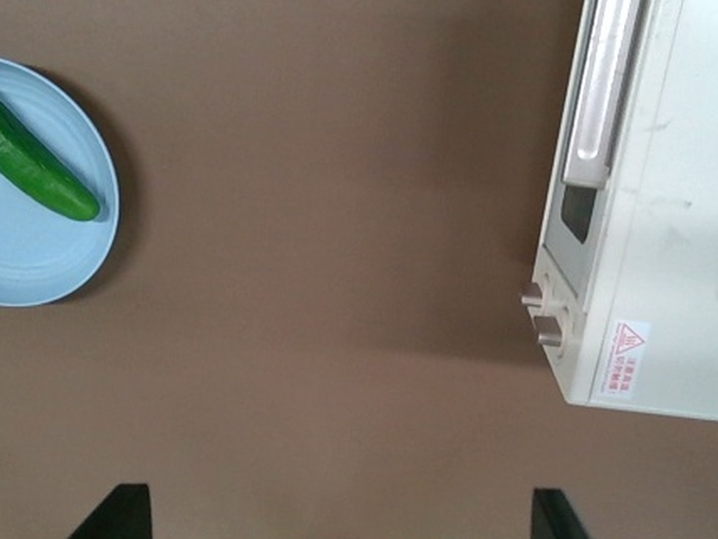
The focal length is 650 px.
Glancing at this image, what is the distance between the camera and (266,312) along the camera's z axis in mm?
635

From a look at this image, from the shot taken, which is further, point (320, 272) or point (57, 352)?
point (57, 352)

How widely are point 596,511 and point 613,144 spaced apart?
47.2 cm

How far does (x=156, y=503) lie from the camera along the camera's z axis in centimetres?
71.9

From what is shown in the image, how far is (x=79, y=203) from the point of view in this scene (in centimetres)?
58.0

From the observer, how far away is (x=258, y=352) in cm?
65.0

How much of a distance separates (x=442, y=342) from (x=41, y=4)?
1.529ft

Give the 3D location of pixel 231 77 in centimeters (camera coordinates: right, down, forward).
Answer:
(-11.0, -16.6, 56.4)

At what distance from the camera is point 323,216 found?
0.599 metres

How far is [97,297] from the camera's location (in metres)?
0.642

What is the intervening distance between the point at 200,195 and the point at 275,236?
78 mm

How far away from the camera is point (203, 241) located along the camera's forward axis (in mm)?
616

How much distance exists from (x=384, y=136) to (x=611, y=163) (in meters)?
0.241

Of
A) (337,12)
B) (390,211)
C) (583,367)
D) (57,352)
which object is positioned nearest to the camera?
(583,367)

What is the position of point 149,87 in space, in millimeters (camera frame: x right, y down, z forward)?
(-182, -159, 572)

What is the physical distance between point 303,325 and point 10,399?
0.323 meters

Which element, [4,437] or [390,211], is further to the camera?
[4,437]

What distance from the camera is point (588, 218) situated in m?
0.415

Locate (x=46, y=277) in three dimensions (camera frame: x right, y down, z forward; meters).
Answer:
(-0.295, 0.007, 0.624)

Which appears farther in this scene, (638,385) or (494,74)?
(494,74)

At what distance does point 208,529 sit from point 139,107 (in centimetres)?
45.8

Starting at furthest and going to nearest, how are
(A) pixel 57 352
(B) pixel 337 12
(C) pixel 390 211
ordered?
(A) pixel 57 352 > (C) pixel 390 211 > (B) pixel 337 12

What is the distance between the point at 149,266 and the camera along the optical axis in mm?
627
